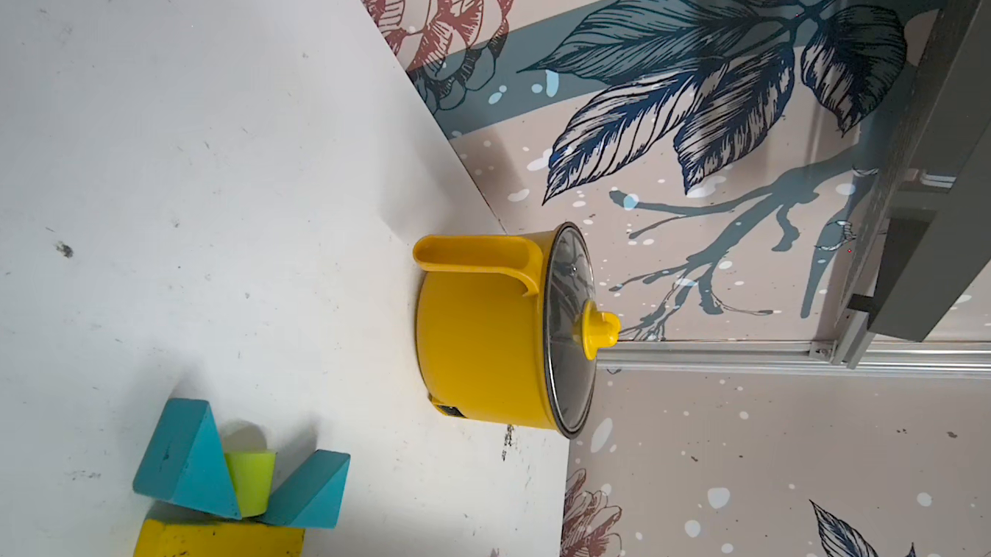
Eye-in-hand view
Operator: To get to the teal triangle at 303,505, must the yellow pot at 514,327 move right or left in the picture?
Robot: left
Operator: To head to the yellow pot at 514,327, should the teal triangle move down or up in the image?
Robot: up
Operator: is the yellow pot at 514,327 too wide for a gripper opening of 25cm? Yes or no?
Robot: no
